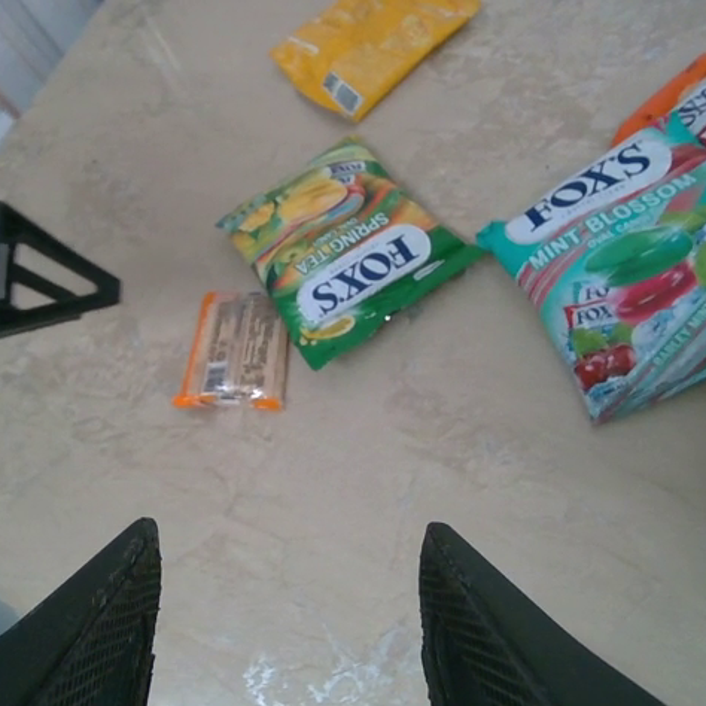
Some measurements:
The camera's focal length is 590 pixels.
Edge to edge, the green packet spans 12.1 centimeters.
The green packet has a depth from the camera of 40.2 centimeters.
